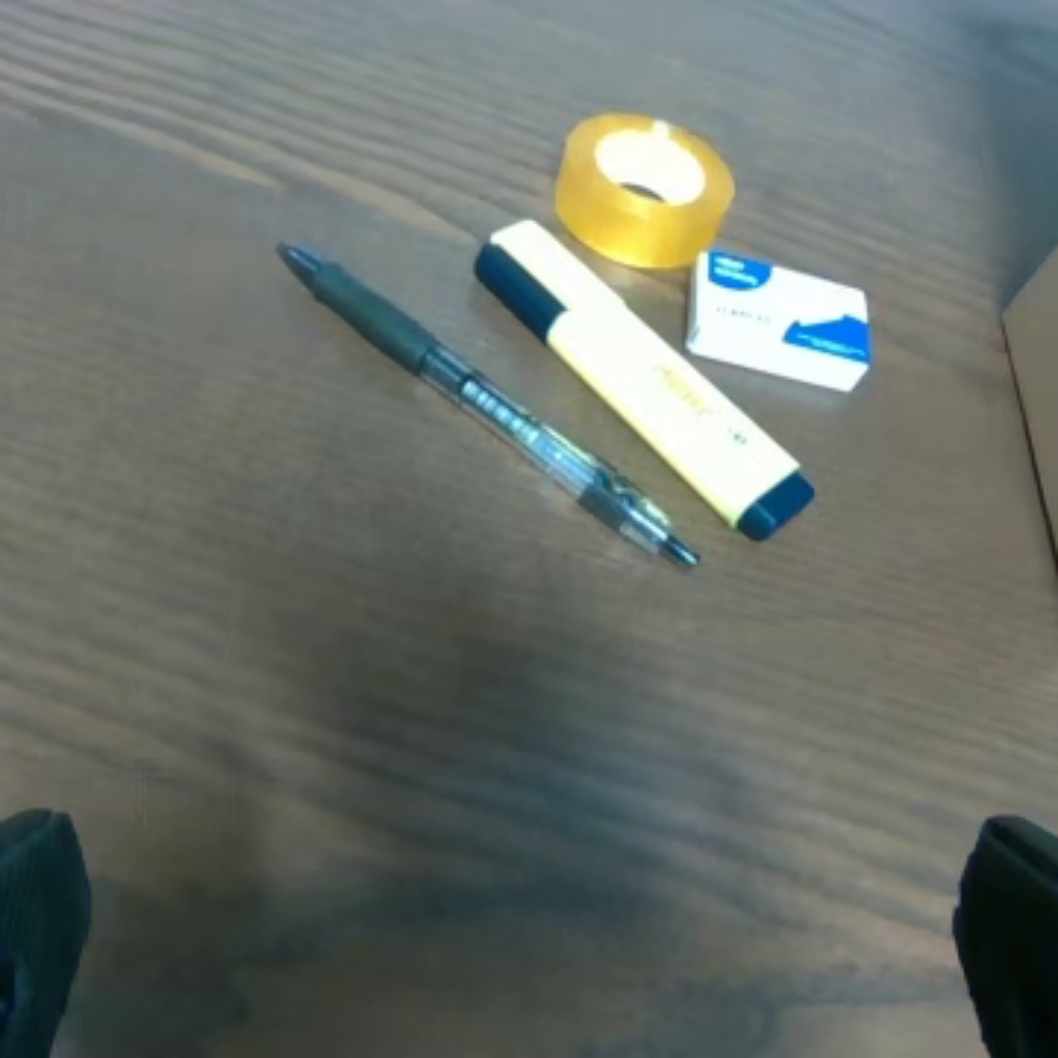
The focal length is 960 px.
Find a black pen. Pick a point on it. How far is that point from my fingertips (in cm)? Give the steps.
Where the fingertips would meet: at (507, 868), depth ≈ 9.5 cm
Black pen: at (395, 333), depth ≈ 25.5 cm
Forward = object depth - fingertip depth = 25.5 - 9.5 = 16.0 cm
Right of the fingertips ≈ -3.2 cm
Down from the fingertips ≈ -8.6 cm
Straight-line distance = √(forward² + right² + down²) = √(16.0² + (-3.2)² + (-8.6)²) = 18.4 cm
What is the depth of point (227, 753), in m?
0.20
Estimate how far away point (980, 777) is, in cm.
22.8
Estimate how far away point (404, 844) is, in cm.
19.2
